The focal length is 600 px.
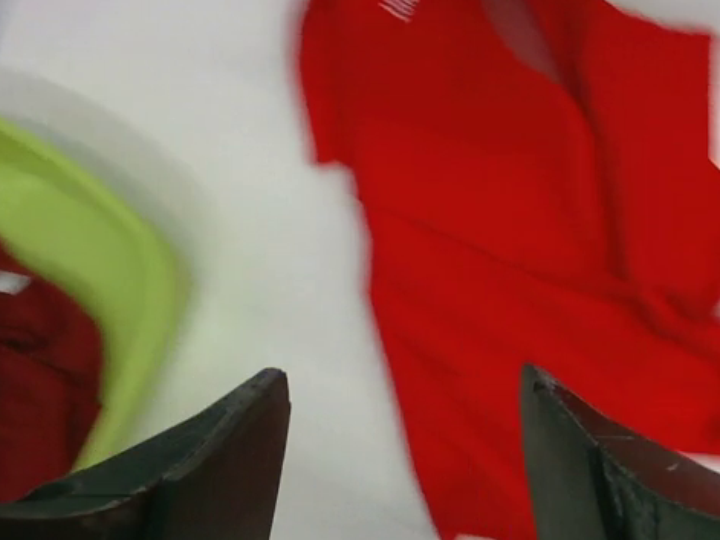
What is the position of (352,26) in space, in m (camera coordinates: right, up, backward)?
(-0.005, 0.180, -0.454)

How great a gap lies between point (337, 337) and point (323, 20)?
0.782ft

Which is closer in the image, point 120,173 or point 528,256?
point 528,256

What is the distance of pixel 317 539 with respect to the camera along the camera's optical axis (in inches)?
17.86

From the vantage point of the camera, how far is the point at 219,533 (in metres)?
0.10

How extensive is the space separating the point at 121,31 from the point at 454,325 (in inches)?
14.34

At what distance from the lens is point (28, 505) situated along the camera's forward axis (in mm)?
67

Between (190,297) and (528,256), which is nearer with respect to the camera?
(528,256)

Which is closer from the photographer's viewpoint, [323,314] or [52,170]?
[323,314]

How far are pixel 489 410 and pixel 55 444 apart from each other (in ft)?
1.16

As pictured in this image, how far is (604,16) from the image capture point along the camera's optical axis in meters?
0.39

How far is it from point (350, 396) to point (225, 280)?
136mm

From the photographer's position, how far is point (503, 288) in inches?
16.29

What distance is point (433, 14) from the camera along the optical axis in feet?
1.43

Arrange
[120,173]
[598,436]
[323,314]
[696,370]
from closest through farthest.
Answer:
[598,436] < [696,370] < [323,314] < [120,173]

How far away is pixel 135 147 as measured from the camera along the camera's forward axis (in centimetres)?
50.7

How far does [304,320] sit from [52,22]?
339mm

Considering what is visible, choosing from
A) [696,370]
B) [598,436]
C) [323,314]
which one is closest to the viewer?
[598,436]

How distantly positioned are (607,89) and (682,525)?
1.277ft

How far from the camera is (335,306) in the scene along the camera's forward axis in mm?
453

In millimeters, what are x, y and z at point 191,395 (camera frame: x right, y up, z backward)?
(-135, -102, -486)

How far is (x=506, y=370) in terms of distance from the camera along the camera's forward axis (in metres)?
0.41

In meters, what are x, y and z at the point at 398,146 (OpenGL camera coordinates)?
(0.028, 0.089, -0.438)
